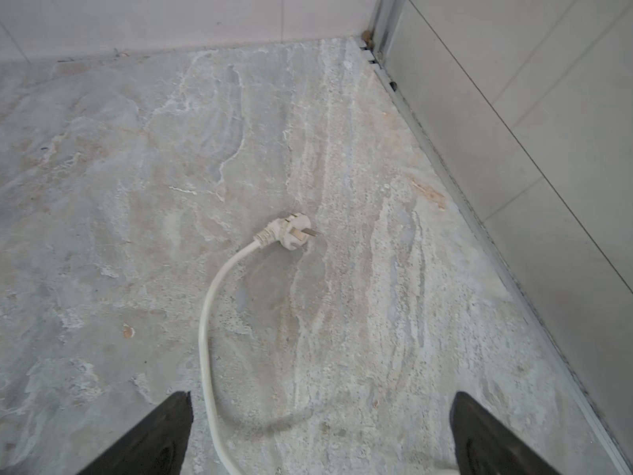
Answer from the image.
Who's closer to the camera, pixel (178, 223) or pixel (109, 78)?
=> Pixel (178, 223).
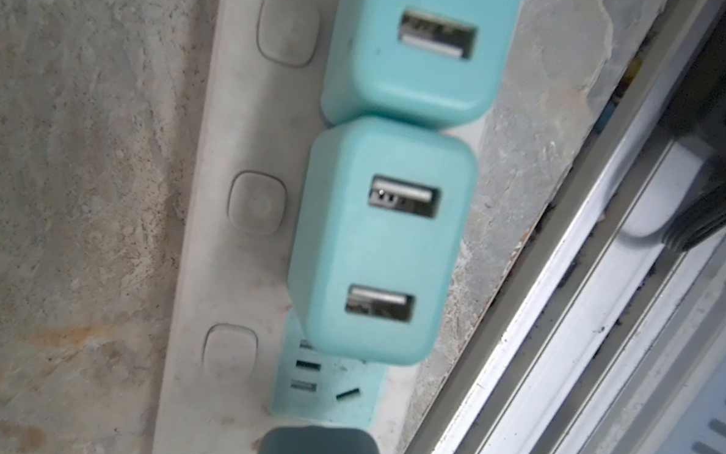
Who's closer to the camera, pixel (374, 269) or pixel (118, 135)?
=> Pixel (374, 269).
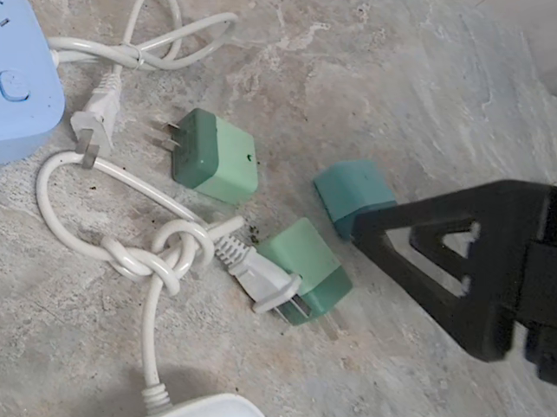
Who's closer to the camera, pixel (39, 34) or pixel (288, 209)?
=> Pixel (39, 34).
